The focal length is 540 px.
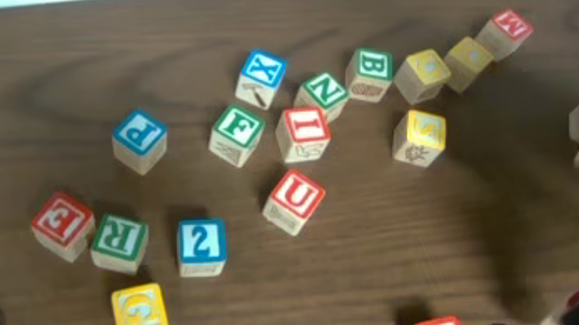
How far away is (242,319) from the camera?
0.363m

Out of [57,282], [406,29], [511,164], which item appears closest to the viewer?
[57,282]

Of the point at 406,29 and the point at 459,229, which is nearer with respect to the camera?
the point at 459,229

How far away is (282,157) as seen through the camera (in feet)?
1.405

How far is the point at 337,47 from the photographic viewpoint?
49.9cm

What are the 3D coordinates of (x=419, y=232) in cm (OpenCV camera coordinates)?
(9.6, 5.3, 42.6)

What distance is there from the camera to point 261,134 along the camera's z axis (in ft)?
1.334

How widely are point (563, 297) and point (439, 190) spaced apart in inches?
4.49

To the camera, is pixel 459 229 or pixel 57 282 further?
pixel 459 229

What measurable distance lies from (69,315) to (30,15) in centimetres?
26.3

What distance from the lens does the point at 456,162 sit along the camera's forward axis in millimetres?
466

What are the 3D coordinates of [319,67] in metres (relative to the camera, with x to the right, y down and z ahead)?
(0.024, -0.083, 0.483)

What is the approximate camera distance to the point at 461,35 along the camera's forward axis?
1.774 feet

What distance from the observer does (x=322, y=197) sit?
0.419m

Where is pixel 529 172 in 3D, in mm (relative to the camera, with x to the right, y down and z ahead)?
(195, 8, 478)

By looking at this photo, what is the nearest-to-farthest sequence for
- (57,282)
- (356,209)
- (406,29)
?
1. (57,282)
2. (356,209)
3. (406,29)

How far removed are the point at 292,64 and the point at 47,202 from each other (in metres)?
0.241

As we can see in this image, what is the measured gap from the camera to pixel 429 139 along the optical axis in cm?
43.2

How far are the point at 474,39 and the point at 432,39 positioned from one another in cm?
4.2

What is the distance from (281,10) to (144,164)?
211mm

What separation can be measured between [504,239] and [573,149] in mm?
121

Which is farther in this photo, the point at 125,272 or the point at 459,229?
the point at 459,229

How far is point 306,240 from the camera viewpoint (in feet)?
1.314
